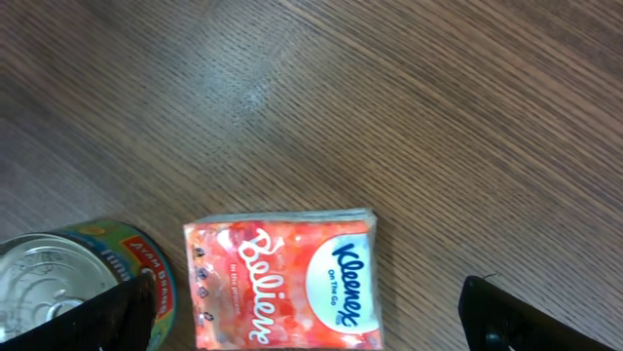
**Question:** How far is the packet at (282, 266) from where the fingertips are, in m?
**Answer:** 0.020

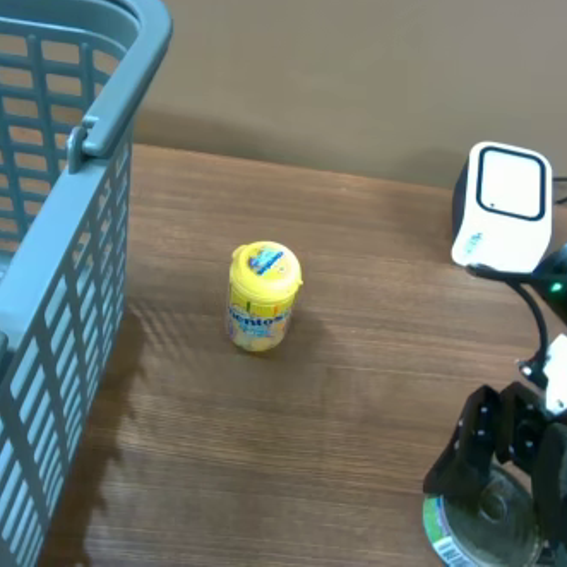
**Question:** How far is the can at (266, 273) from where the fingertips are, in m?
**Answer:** 0.341

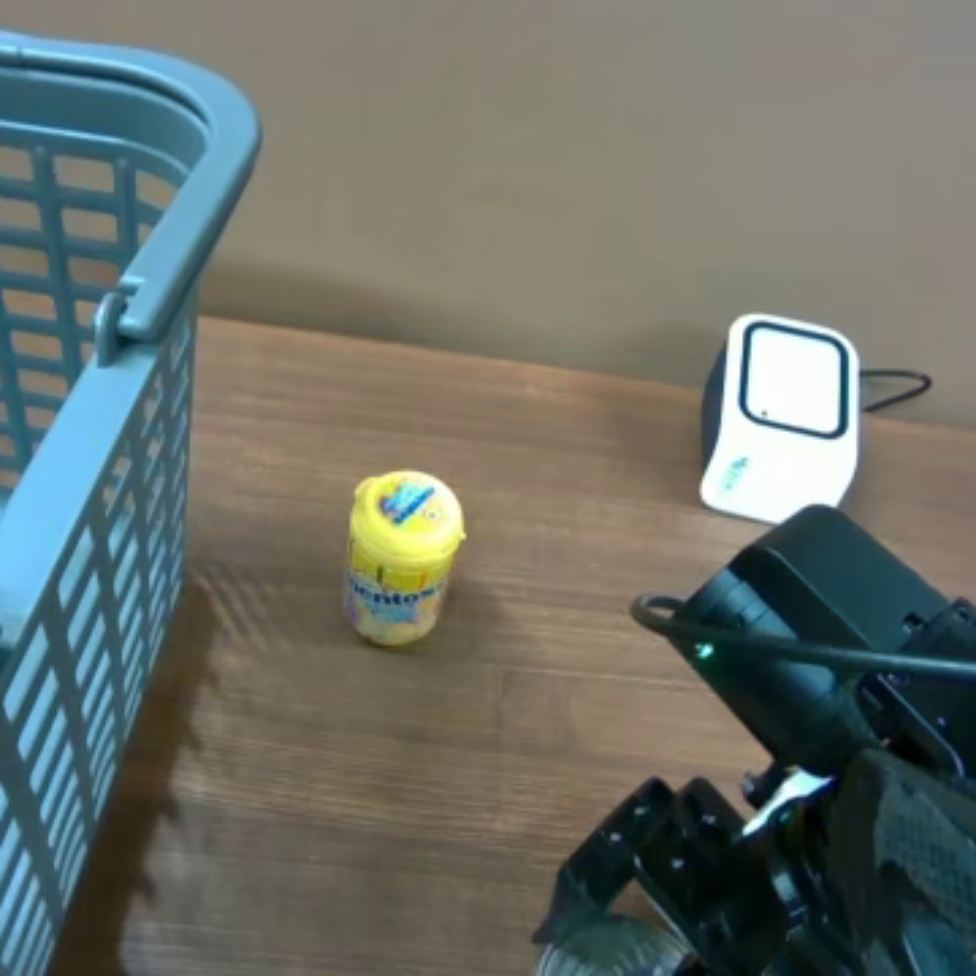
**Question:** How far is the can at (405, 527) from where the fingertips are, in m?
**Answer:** 0.339

